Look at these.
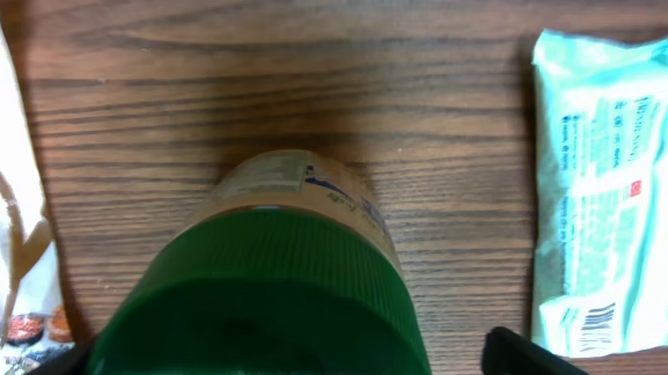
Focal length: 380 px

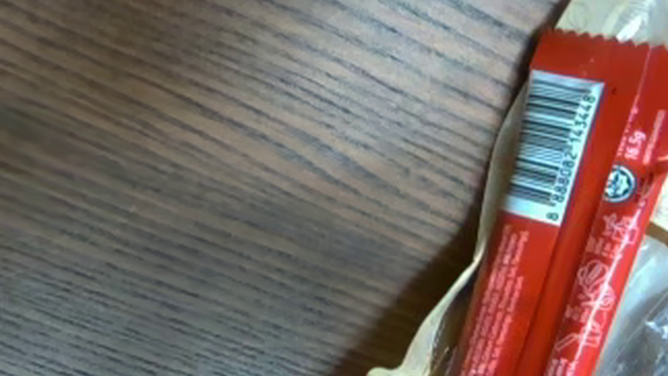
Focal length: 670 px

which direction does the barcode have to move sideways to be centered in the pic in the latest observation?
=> left
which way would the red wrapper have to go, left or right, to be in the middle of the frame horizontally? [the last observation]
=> left
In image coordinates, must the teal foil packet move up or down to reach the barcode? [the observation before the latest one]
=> down
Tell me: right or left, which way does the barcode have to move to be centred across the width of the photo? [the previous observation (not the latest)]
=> left
